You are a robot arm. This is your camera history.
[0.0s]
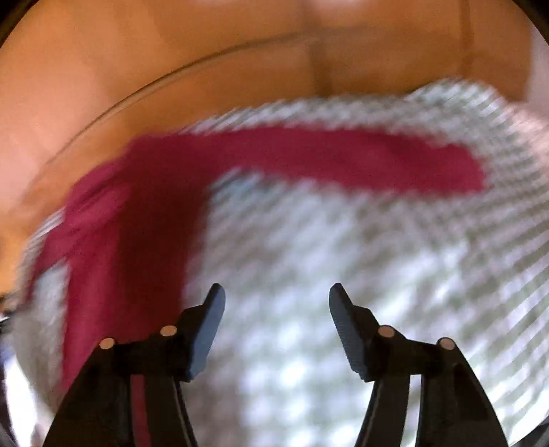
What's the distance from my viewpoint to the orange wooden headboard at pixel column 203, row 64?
357 mm

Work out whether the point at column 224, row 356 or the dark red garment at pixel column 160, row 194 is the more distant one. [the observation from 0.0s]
the dark red garment at pixel column 160, row 194

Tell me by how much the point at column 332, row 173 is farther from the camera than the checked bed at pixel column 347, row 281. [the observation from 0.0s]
77 mm

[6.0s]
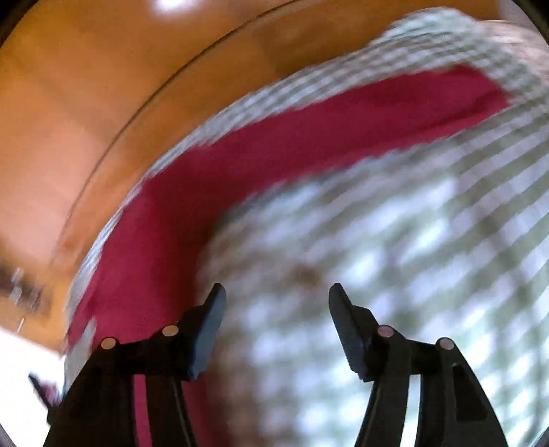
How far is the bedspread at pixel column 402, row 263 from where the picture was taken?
132 mm

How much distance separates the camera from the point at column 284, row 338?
148 mm

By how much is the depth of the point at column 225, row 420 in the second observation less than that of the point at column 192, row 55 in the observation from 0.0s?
208 mm

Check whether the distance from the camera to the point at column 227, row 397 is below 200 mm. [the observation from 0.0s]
yes

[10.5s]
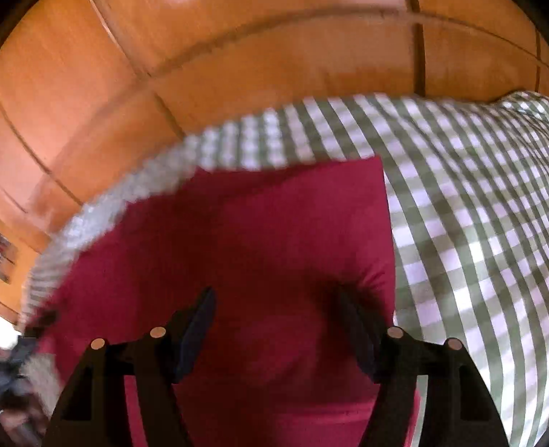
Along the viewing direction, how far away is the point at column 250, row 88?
268 mm

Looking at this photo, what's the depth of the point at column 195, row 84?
254 mm

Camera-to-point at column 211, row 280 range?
139 mm

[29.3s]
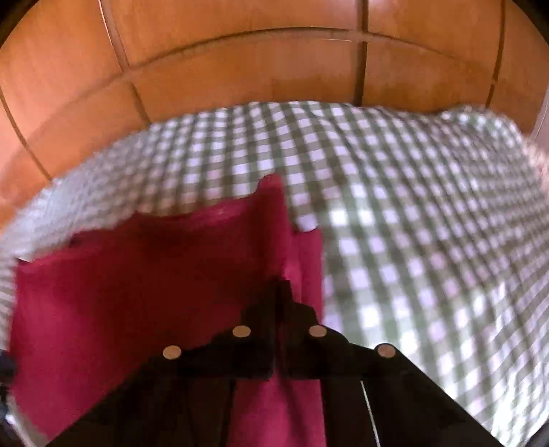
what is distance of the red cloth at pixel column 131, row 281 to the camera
150 mm

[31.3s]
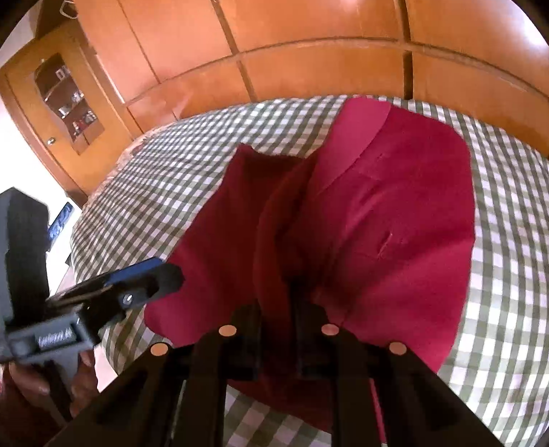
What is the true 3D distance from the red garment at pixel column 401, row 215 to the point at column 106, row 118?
1378 mm

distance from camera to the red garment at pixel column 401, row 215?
136 mm

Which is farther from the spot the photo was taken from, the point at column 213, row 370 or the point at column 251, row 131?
the point at column 251, row 131

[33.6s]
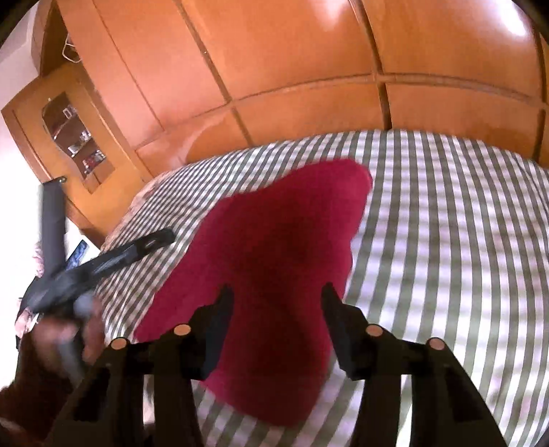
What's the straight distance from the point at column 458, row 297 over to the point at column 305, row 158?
358 mm

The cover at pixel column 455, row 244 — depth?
186 mm

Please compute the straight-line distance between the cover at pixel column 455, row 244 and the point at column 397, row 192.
116 mm

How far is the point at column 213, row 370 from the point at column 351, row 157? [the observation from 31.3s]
167 mm

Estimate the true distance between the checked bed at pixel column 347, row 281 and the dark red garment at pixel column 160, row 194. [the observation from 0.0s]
258 mm

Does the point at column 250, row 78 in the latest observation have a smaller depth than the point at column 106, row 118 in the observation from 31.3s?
yes

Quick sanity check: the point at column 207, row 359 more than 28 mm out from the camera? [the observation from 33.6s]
yes

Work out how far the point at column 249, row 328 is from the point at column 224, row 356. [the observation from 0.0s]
33 mm

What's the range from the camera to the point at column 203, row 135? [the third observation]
286 mm

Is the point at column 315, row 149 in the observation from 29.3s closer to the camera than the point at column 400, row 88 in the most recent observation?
yes

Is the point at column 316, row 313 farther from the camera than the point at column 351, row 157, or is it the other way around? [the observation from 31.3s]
the point at column 351, row 157

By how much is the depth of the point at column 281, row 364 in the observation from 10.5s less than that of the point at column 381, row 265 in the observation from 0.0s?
73 mm

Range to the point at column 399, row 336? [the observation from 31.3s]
98 mm

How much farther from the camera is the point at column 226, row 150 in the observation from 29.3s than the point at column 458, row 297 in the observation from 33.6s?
121 mm

